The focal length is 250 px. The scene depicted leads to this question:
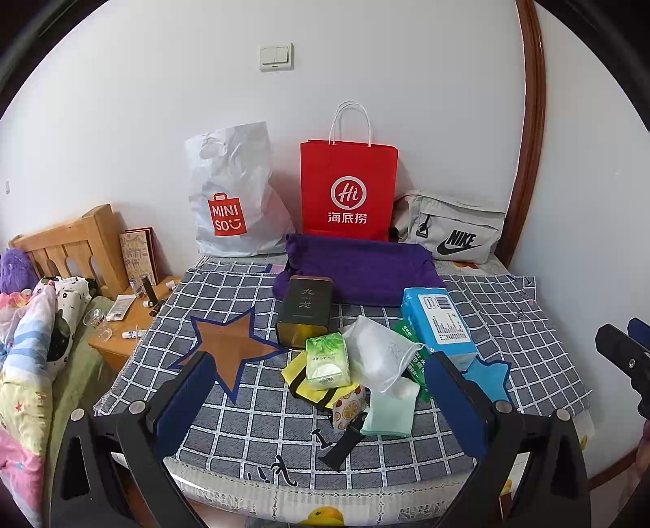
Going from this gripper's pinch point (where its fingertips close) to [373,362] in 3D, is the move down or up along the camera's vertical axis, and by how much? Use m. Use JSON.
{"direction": "down", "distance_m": 0.065}

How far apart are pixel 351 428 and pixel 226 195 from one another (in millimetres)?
484

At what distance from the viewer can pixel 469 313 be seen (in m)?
0.460

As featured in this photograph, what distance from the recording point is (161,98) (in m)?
0.476

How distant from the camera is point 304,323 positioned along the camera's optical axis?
0.358 meters

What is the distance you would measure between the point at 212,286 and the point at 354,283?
0.308m

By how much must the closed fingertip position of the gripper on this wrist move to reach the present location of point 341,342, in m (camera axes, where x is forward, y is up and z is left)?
(0.204, -0.047, -0.028)

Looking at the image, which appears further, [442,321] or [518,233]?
[518,233]

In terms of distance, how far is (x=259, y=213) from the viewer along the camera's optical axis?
0.510 m

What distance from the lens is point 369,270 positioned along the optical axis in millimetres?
570

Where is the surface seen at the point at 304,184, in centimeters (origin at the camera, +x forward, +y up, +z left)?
(55.7, 23.1, 3.8)

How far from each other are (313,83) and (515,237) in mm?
815

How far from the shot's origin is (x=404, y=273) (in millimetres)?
560

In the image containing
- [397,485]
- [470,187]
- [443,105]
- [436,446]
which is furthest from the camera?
[470,187]

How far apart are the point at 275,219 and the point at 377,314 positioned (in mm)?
311

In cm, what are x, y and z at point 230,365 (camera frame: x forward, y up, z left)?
(35.6, -12.8, 14.0)

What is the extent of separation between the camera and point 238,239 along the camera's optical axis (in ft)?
1.803

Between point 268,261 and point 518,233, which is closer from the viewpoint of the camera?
point 268,261

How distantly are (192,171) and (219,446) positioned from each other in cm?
52.8

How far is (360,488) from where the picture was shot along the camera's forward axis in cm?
21.5

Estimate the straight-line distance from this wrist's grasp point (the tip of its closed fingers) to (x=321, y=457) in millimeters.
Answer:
216

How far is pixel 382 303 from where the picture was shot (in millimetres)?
470

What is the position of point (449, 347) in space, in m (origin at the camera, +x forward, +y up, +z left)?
(0.325, -0.096, -0.190)

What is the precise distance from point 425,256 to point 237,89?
26.08 inches

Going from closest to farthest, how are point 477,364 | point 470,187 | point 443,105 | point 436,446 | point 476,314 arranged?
point 436,446, point 477,364, point 476,314, point 443,105, point 470,187

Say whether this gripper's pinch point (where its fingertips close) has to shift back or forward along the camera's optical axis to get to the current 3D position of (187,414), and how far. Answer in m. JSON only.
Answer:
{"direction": "back", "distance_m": 0.056}

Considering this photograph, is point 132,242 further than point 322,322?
Yes
